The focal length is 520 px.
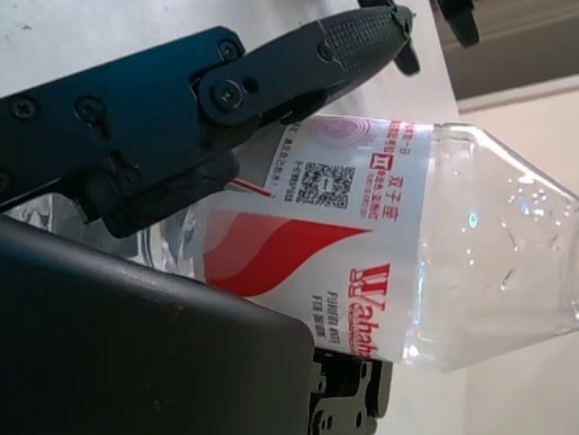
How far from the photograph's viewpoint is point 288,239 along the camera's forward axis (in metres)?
0.097

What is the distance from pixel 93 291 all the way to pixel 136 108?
0.033 m

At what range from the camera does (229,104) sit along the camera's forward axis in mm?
87

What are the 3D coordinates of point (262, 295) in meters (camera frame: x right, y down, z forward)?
(-0.005, 0.015, 0.101)

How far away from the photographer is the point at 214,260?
10.2cm

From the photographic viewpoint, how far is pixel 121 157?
0.259 feet

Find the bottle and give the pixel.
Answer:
(425, 271)

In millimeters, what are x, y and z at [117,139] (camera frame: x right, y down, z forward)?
(-27, -12, 78)

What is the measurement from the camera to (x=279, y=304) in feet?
0.330

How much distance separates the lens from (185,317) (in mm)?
68

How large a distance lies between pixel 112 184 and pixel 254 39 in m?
0.228

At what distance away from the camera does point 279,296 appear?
0.328 ft

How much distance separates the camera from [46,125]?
0.073m
